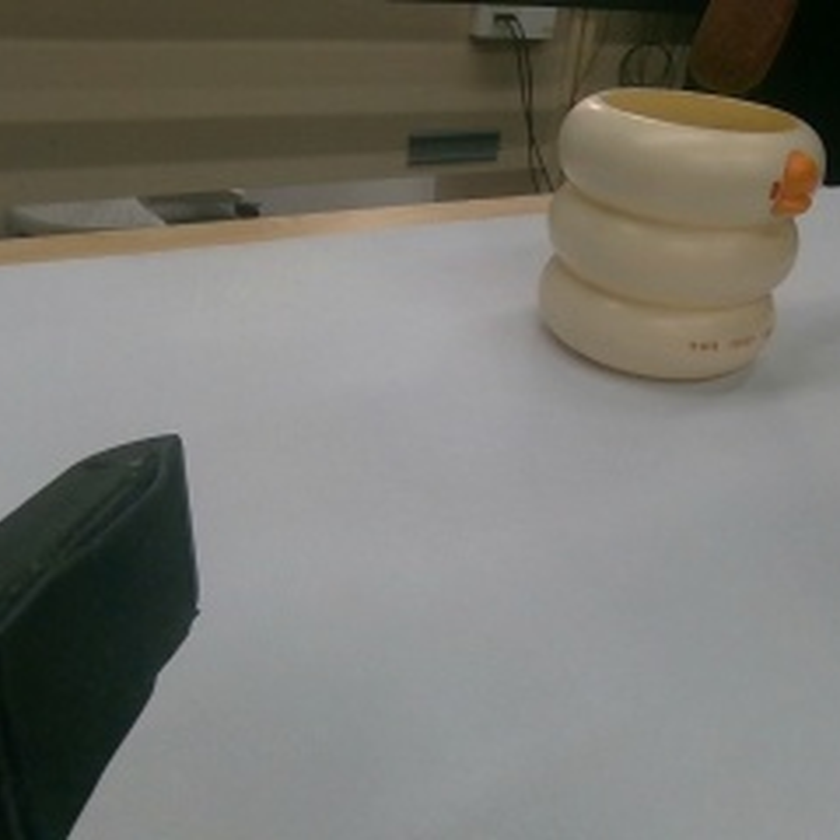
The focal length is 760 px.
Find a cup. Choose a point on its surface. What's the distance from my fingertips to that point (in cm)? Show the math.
Where the fingertips would meet: pixel (520, 470), depth ~ 11.4 cm
Cup: pixel (680, 229), depth ~ 27.9 cm
Forward = object depth - fingertip depth = 27.9 - 11.4 = 16.5 cm
Right of the fingertips ~ 7.3 cm
Down from the fingertips ~ -7.8 cm
Distance = sqrt(forward**2 + right**2 + down**2) = sqrt(16.5**2 + 7.3**2 + (-7.8)**2) = 19.7 cm
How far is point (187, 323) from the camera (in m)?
0.32
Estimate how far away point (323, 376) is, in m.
0.30
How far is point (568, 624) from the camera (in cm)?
19.9
